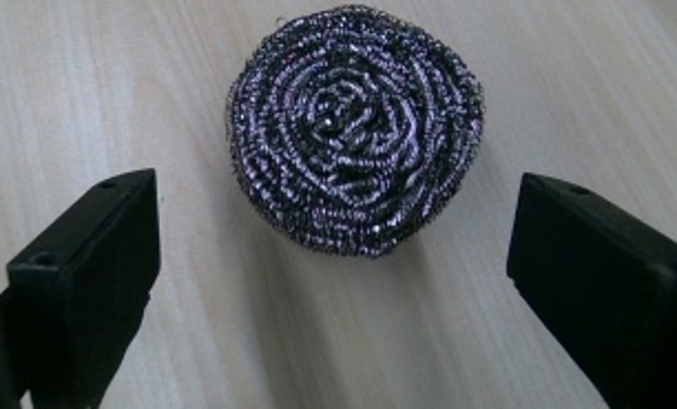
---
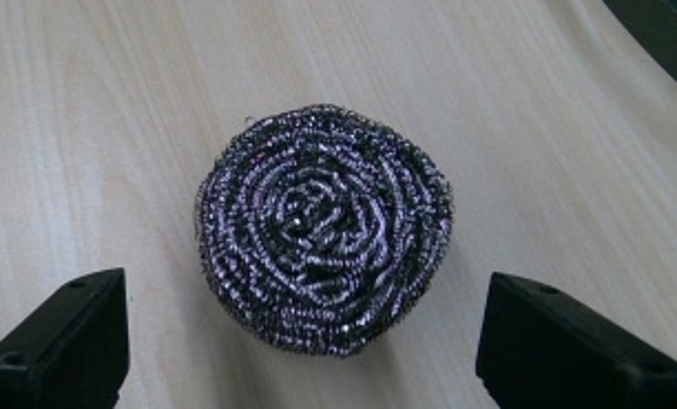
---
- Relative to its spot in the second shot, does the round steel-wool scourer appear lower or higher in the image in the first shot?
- higher
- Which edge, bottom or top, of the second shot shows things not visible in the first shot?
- top
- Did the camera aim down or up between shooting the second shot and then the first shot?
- down
